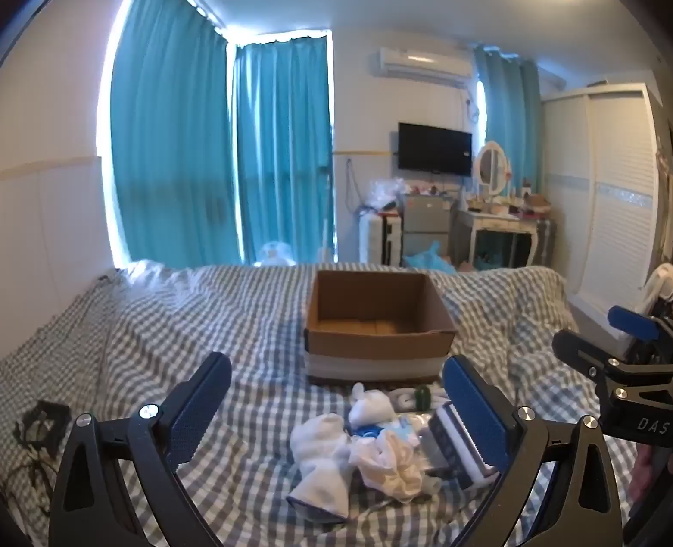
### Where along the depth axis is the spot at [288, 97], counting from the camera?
2.03 metres

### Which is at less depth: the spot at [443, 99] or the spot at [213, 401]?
the spot at [213, 401]

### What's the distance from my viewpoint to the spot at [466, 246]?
2.09 metres

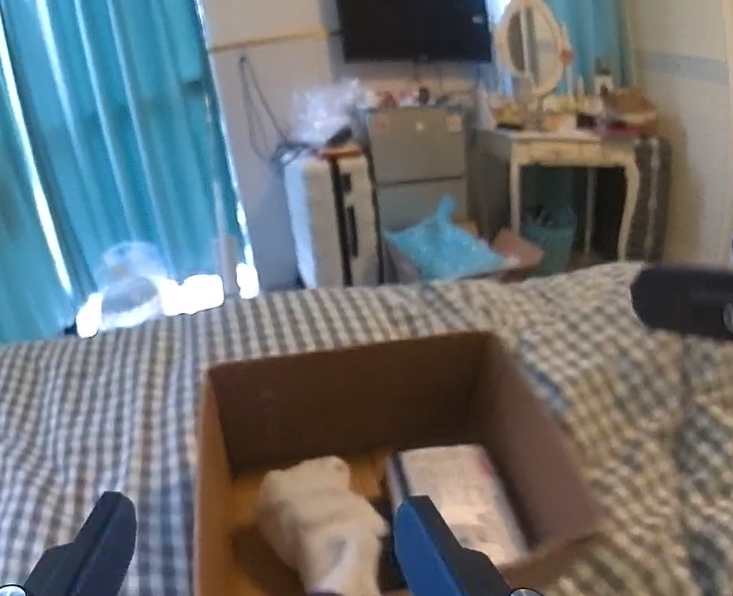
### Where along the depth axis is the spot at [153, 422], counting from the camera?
0.42 metres

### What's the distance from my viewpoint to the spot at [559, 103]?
2.17 metres

